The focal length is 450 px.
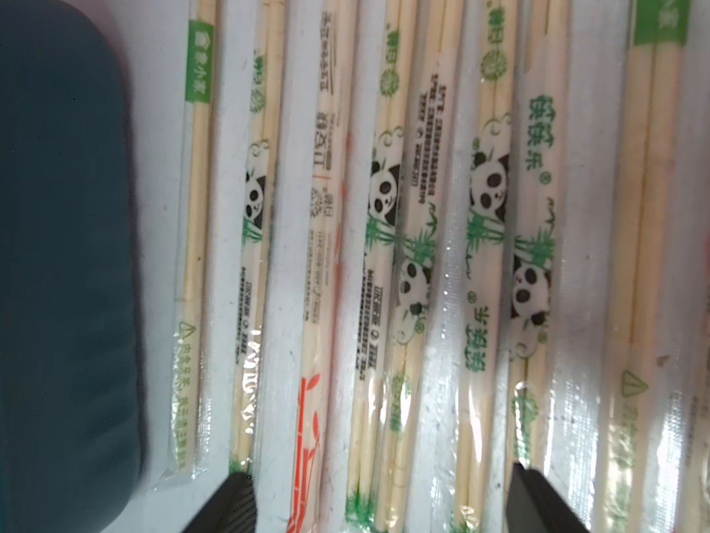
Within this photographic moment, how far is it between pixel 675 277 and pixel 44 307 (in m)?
0.199

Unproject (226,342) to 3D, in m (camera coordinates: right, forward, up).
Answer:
(-0.053, 0.197, -0.029)

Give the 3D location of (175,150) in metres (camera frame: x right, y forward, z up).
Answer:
(-0.073, 0.192, 0.045)

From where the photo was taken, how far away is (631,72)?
0.110m

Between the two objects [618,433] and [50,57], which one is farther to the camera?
[50,57]

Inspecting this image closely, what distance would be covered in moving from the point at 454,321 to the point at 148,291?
13.7 centimetres

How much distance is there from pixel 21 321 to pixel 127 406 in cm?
6.2

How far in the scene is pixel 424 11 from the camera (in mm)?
136

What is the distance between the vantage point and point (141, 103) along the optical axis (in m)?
0.196

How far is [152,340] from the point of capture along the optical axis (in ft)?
0.697

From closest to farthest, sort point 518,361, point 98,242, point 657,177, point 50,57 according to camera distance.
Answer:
point 657,177, point 518,361, point 50,57, point 98,242

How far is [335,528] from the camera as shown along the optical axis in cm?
18.0

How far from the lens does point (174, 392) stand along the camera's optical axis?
194 millimetres

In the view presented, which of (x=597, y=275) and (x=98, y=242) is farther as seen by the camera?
(x=98, y=242)

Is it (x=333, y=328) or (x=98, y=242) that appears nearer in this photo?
(x=333, y=328)

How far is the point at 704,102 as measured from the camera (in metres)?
0.106

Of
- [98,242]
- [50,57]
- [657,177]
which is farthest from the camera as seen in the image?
[98,242]

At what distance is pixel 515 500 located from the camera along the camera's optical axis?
0.303ft

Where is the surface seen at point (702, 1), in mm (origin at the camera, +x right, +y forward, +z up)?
(87, 103, 62)

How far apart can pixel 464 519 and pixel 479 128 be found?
11.5 centimetres

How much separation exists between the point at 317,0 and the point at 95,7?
114 millimetres

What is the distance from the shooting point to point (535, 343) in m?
0.130

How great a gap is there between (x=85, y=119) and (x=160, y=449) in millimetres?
137
